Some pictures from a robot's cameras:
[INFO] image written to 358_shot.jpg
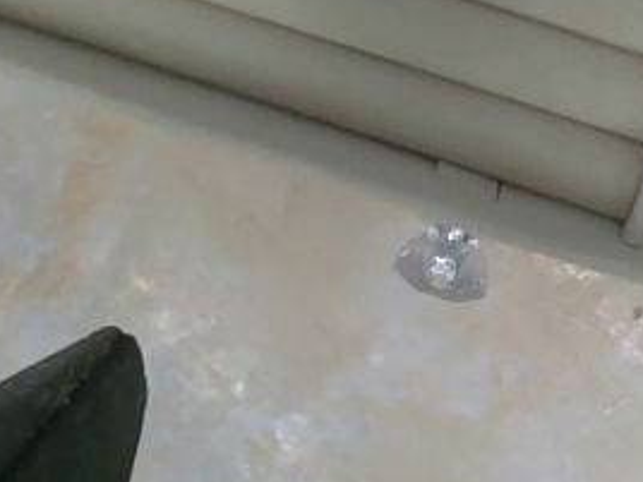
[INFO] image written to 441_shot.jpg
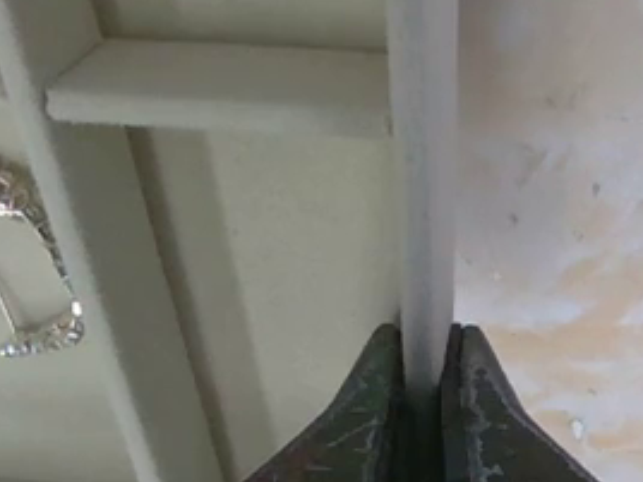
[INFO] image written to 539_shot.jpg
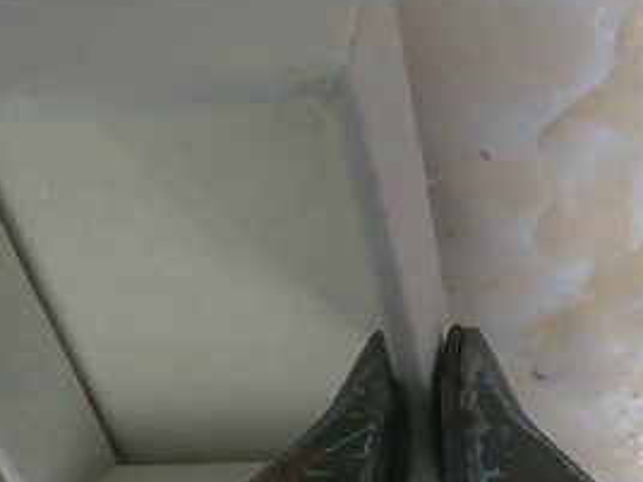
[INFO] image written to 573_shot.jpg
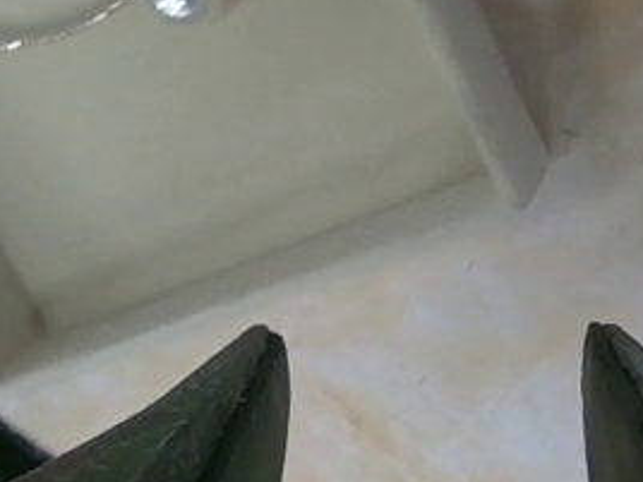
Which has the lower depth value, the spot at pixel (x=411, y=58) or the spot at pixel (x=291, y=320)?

spot at pixel (x=411, y=58)

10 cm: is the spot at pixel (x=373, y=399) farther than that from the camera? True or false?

True.

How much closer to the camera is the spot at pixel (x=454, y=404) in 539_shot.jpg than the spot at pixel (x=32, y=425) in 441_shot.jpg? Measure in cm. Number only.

6.3

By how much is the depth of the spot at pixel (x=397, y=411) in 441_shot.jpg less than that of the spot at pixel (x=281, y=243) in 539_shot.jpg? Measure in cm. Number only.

5.6

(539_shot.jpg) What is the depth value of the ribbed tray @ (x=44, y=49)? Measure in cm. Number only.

12.0

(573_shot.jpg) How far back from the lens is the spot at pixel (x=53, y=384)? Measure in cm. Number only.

26.7

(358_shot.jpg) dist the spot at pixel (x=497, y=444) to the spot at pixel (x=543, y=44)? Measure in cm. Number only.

9.4

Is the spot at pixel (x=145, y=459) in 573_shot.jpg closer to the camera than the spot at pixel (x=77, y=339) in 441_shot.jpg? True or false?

True.

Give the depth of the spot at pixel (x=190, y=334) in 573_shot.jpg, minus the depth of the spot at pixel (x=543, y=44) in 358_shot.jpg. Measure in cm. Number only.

7.0

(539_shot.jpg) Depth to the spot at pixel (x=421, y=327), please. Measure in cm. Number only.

12.5

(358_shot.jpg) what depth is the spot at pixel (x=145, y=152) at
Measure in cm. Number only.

22.3

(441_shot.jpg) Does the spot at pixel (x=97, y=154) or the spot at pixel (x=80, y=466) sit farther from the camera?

spot at pixel (x=80, y=466)

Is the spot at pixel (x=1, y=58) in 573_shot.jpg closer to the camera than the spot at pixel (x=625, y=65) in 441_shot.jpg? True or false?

False.

